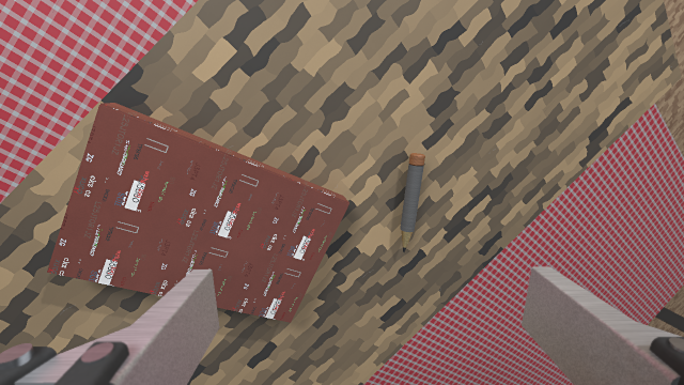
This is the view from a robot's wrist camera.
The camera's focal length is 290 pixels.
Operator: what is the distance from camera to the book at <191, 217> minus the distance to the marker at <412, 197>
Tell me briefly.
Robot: About -5.1 cm.
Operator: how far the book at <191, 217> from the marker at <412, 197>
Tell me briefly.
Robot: They're about 17.6 cm apart.
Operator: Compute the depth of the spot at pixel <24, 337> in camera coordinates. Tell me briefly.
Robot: The spot at pixel <24, 337> sits about 21.4 cm away.
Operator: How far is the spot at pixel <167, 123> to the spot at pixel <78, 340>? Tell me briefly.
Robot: I'd say 18.8 cm.
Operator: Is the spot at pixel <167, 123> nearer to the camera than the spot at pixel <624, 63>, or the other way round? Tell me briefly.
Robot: Should be the spot at pixel <167, 123>.
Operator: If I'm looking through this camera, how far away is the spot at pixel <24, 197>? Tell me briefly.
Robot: Looks like 18.8 cm.
